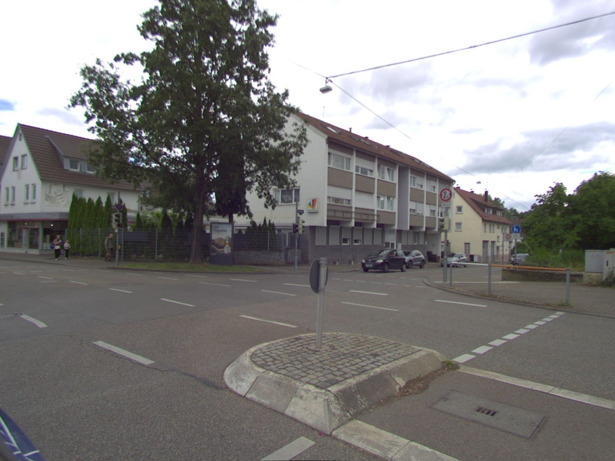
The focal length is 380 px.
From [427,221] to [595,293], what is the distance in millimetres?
33901

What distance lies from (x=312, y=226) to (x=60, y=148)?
25.0m

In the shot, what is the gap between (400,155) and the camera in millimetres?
43972

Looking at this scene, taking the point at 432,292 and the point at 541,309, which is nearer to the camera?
the point at 541,309

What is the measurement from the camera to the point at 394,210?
39.3 metres

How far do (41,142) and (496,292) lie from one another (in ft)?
129

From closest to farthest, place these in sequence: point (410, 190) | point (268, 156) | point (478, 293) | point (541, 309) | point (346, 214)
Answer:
point (541, 309) → point (478, 293) → point (268, 156) → point (346, 214) → point (410, 190)

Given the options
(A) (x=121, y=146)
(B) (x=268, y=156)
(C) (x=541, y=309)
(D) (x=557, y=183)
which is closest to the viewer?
(C) (x=541, y=309)

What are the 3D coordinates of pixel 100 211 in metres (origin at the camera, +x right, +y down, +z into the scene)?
(-14.90, -1.31, 27.44)

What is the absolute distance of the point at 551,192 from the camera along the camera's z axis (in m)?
24.3

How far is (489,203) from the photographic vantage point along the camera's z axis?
75162mm

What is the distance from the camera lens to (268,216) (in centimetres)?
3380

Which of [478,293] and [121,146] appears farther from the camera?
[121,146]

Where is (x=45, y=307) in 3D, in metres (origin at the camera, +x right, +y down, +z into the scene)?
(-5.64, 1.61, 8.23)

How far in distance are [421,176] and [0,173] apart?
45.9 metres

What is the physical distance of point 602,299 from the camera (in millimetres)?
11000

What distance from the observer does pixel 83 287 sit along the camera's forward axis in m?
12.1

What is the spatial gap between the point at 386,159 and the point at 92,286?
1172 inches

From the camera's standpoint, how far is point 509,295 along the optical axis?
1218 cm

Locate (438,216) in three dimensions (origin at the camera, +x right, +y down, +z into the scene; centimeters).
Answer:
(1647, -172, 4835)

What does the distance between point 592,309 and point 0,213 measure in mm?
50018

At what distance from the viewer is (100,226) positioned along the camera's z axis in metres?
26.9

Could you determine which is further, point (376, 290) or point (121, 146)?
point (121, 146)
